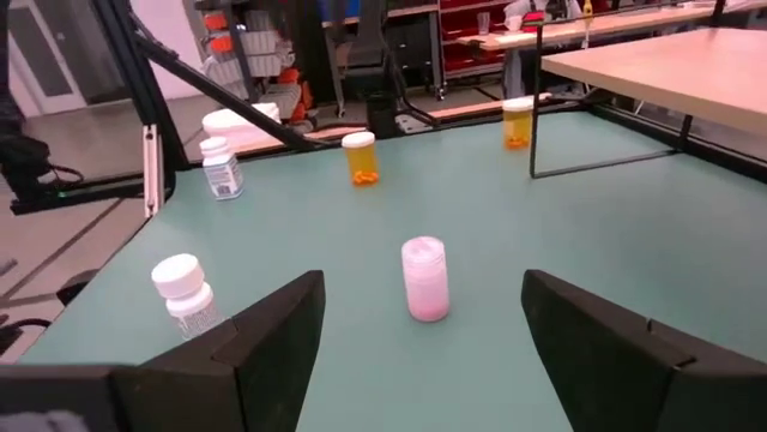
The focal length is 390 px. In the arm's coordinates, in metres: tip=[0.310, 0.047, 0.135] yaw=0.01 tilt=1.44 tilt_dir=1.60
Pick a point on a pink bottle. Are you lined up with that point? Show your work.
Pink bottle: at (427, 279)
Going straight down, the gripper lands: below the image
Offset right in the image: about 0.003 m
Offset up in the image: about 0.142 m
Image right, in the arm's axes = (cos(yaw), sin(yaw)) = (cos(0.01), sin(0.01)) = (1.000, 0.010)
Image up, in the arm's axes = (-sin(yaw), cos(yaw)) = (-0.010, 1.000)
Move = offset right * image right + offset up * image up = 0.003 * (1.000, 0.010) + 0.142 * (-0.010, 1.000) = (0.002, 0.142) m
New position = tip + move = (0.310, 0.047) + (0.002, 0.142) = (0.312, 0.189) m
Length of the move = sqrt(0.002^2 + 0.142^2) = 0.142 m
Lined up (within 0.02 m)? 0.142 >= 0.02, so no
